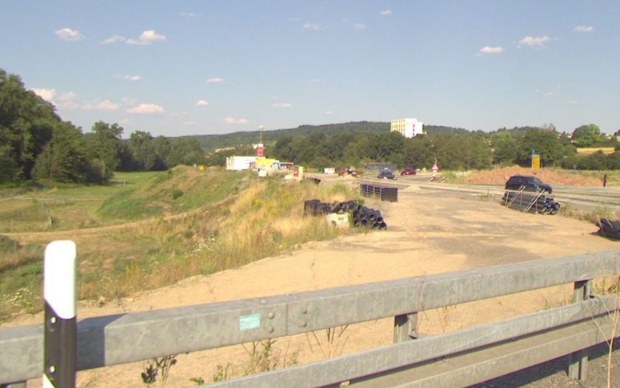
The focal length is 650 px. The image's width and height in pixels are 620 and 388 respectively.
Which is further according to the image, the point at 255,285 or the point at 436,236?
the point at 436,236

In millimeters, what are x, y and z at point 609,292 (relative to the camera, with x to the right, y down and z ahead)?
(5009, 1573, 10623)

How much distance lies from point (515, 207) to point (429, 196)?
10.1m

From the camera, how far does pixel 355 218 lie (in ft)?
108

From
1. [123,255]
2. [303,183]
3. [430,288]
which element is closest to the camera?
[430,288]

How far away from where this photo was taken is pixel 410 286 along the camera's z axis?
520 inches

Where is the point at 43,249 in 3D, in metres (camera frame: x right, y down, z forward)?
(-25.82, 5.15, 65.62)

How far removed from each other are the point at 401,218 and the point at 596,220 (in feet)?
36.8

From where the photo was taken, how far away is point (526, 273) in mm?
15216

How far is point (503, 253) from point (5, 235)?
234 ft

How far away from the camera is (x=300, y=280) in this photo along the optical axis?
551 inches

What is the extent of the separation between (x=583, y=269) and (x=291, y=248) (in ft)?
33.3

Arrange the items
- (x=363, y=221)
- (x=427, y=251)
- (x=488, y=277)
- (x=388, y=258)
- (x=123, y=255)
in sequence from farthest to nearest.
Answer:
(x=123, y=255), (x=363, y=221), (x=427, y=251), (x=388, y=258), (x=488, y=277)

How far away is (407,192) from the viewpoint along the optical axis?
5931 centimetres

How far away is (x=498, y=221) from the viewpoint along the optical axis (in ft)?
119

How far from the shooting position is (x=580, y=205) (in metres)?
42.0

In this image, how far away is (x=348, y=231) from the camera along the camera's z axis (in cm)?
3183

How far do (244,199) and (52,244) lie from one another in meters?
22.4

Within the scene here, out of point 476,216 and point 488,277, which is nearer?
point 488,277

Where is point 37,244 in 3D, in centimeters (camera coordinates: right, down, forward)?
(-2701, 486, 6731)

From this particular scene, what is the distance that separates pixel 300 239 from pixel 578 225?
54.5ft

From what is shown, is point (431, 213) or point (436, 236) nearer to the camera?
point (436, 236)

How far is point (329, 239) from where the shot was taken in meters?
25.4
